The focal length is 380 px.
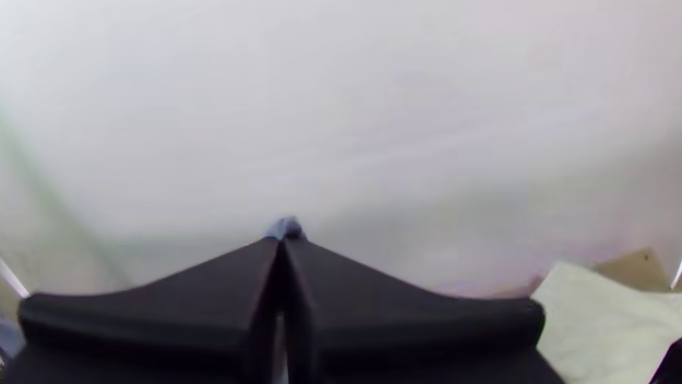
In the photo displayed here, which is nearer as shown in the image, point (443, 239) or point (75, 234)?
point (443, 239)

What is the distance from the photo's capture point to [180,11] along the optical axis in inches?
15.09

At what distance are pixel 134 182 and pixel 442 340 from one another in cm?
63.1

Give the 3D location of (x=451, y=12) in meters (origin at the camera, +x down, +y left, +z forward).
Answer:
(-0.196, -0.131, 0.376)

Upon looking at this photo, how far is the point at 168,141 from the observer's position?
19.85 inches

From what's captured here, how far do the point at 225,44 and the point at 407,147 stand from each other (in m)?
0.268

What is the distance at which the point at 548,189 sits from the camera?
0.514 meters

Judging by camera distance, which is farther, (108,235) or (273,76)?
(108,235)

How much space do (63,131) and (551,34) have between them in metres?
0.747

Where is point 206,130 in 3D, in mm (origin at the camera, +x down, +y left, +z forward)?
(-84, 184, 489)

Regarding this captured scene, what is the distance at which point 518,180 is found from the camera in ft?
1.669

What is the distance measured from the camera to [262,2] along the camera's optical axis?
1.239ft

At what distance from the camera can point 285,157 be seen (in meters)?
0.510

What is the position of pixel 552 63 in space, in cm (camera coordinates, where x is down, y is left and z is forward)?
(-14.9, -27.4, 40.0)

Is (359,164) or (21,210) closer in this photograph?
(359,164)

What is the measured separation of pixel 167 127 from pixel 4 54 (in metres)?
0.347

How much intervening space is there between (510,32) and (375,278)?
42.3cm

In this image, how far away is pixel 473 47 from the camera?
399mm

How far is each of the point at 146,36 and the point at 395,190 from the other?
15.76 inches

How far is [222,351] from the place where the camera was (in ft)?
0.124

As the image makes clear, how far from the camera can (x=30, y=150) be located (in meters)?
0.530
